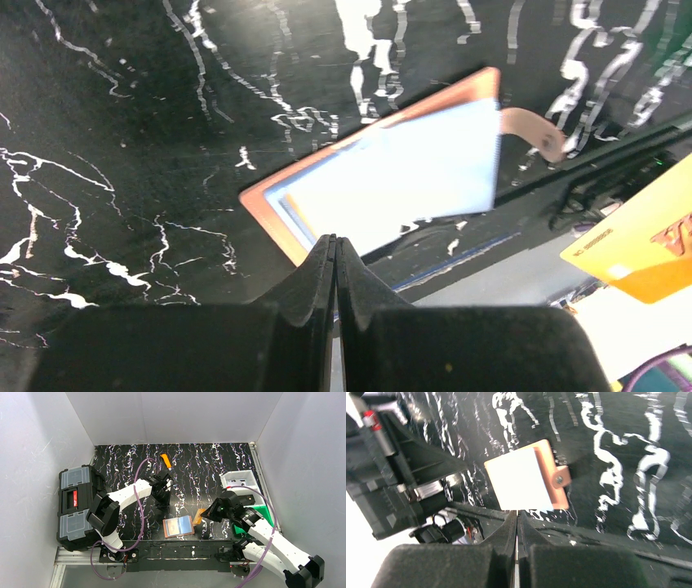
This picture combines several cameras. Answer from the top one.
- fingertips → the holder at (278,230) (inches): 3.2
